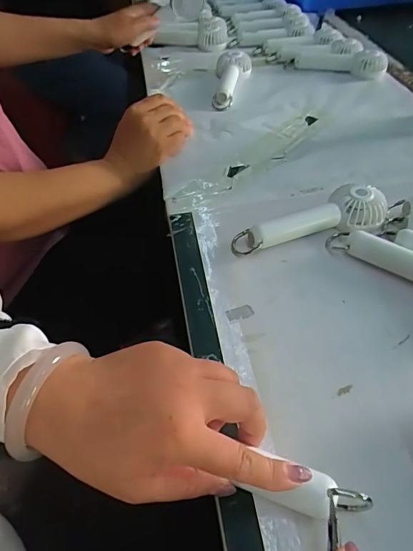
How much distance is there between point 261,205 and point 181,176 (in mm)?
108

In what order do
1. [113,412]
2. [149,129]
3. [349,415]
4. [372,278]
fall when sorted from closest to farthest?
[113,412]
[349,415]
[372,278]
[149,129]

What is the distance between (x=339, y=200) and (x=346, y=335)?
0.502 feet

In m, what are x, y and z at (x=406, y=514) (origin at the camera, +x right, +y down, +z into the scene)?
(0.123, 0.147, 0.250)

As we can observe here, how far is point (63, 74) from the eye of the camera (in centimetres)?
104.5

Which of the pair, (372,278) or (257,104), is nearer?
(372,278)

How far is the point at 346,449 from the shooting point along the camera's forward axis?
0.908ft

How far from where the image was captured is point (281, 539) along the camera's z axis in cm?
24.0

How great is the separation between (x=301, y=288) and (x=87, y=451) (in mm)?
234

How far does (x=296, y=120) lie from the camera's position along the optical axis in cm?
58.2

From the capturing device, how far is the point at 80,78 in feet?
3.491

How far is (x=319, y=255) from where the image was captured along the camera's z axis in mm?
397

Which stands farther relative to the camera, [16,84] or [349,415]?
[16,84]

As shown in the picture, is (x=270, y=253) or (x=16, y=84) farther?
(x=16, y=84)

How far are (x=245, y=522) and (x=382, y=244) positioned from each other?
25.8 centimetres

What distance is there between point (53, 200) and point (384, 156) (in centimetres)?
40.3

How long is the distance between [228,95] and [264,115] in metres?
0.065

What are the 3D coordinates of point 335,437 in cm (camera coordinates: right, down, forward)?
(8.9, 11.2, 28.1)

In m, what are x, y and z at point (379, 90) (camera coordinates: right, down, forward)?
(0.277, -0.296, 0.649)

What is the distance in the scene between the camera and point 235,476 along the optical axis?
8.65 inches

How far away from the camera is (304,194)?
1.538 feet

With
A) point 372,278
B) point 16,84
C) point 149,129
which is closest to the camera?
point 372,278

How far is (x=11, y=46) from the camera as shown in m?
0.670
